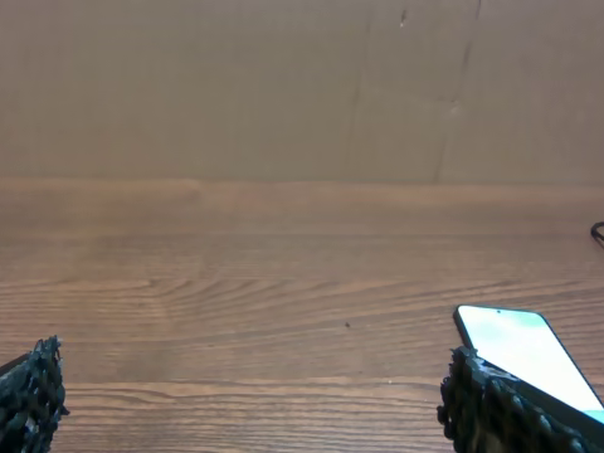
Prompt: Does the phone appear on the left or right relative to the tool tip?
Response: right

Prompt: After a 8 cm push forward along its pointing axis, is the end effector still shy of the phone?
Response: yes

